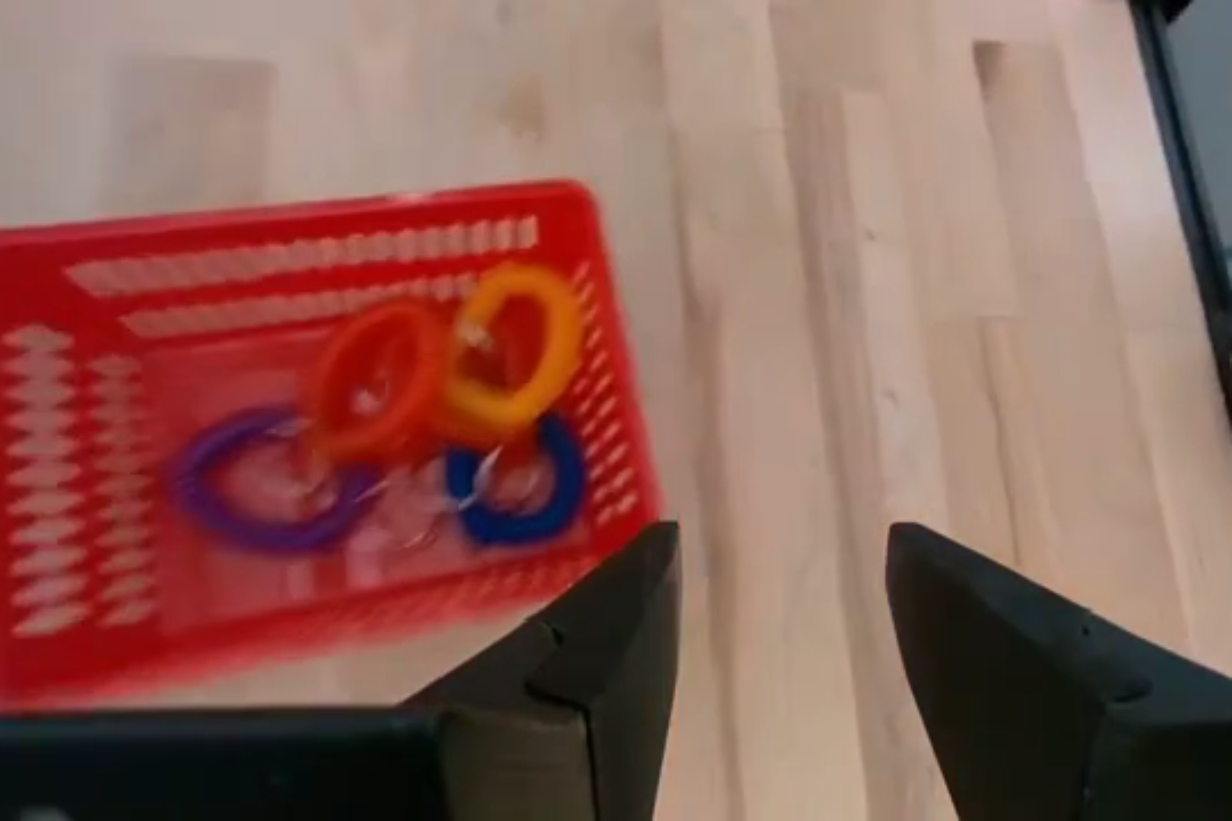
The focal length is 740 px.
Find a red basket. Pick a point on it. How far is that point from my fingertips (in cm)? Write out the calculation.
Where the fingertips would meet: pixel (788, 546), depth: about 11.0 cm
Red basket: pixel (158, 318), depth: about 21.1 cm
Ahead = object depth - fingertip depth = 21.1 - 11.0 = 10.1 cm
Right of the fingertips: about -17.3 cm
Down from the fingertips: about -4.8 cm
Distance = sqrt(ahead^2 + right^2 + down^2) = sqrt(10.1^2 + (-17.3)^2 + (-4.8)^2) = 20.6 cm
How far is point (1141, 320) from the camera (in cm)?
31.6
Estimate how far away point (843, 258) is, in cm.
29.0
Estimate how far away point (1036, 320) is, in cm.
30.3
